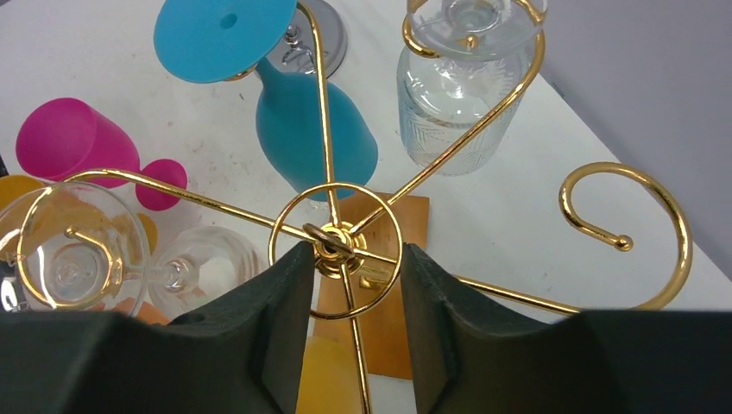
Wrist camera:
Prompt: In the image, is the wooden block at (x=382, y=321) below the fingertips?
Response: yes

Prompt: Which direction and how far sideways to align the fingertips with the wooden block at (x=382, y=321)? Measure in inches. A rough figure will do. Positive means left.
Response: -1

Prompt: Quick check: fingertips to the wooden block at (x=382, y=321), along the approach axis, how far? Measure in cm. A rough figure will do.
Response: 10

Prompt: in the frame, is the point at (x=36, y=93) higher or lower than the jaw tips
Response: higher

